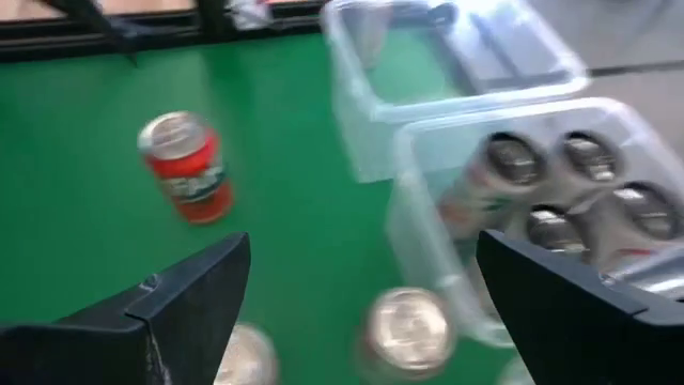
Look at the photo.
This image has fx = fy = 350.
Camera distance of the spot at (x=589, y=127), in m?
0.352 m.
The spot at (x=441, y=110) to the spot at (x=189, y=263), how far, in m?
0.272 m.
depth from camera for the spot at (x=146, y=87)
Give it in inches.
18.8 in.
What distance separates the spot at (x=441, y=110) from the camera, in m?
0.305 m.
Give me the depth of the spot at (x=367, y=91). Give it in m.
0.308 m.
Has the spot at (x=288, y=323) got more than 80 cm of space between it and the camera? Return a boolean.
False
